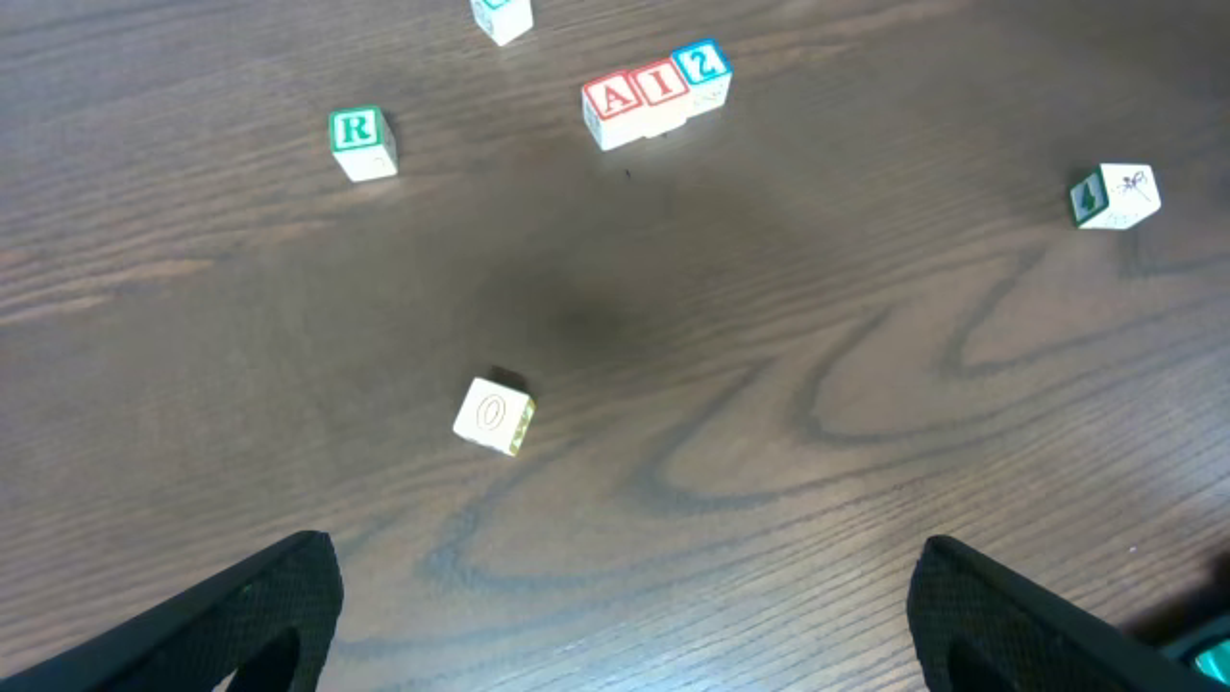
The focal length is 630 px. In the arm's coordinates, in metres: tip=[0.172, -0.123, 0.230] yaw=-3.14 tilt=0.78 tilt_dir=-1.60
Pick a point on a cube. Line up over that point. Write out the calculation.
Cube: at (1117, 198)
Where the gripper would land: (602, 559)
Gap right in the image ≈ 0.297 m
Gap up in the image ≈ 0.204 m
Image right, in the arm's axes = (cos(yaw), sin(yaw)) = (cos(-3.14), sin(-3.14)) = (-1.000, -0.002)
Image up, in the arm's axes = (-sin(yaw), cos(yaw)) = (0.002, -1.000)
Move = gap right · image right + gap up · image up = 0.297 · (-1.000, -0.002) + 0.204 · (0.002, -1.000) = (-0.297, -0.205) m
New position = tip + move = (0.172, -0.123) + (-0.297, -0.205) = (-0.125, -0.328) m
Length of the move = √((-0.297)² + (-0.205)²) = 0.361 m
Lined up already (within 0.02 m)? 0.361 ≥ 0.02, so no
